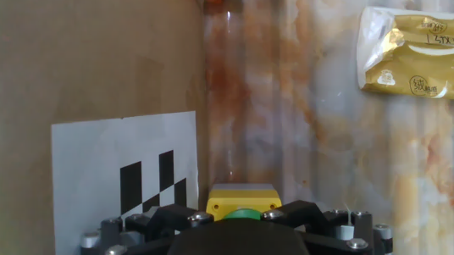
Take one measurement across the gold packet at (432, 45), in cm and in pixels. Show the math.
True size: about 8.7 cm
Edge pixels: (429, 96), (435, 13)
Size in the image = sqrt((435 - 429)^2 + (96 - 13)^2) = 83 px
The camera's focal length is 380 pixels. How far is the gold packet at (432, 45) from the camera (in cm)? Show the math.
Depth = focal length * true size / size in the image = 380 * 8.7 / 83 = 39.8 cm
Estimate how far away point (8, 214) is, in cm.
14.8
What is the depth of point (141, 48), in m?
0.27
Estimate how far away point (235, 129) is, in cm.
42.3
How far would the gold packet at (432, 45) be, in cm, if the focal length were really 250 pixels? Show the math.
Depth = focal length * true size / size in the image = 250 * 8.7 / 83 = 26.2 cm
